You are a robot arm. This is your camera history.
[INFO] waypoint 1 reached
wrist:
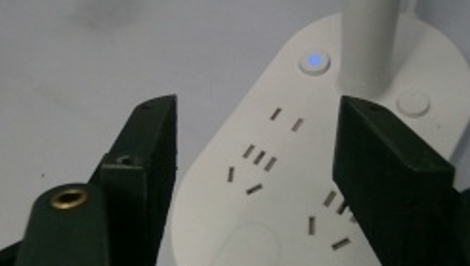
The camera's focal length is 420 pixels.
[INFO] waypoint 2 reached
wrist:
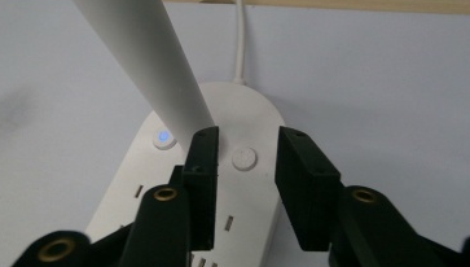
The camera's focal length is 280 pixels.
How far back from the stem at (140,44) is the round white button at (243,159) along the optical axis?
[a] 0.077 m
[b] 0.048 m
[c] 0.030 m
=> a
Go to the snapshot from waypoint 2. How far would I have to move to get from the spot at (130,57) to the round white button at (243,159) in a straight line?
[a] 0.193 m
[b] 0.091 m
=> b
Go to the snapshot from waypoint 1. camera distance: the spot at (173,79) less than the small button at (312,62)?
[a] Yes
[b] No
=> b
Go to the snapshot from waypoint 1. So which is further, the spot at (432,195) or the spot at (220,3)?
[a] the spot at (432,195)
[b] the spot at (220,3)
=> b
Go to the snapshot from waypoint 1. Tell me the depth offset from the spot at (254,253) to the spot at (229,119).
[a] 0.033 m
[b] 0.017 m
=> a
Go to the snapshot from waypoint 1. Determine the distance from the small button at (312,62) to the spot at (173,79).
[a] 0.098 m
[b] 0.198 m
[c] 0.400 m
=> a
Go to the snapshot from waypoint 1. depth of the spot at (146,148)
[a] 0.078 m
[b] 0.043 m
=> a
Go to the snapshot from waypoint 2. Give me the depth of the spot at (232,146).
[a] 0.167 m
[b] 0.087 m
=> a
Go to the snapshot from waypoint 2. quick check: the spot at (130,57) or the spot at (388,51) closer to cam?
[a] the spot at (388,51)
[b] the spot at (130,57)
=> b
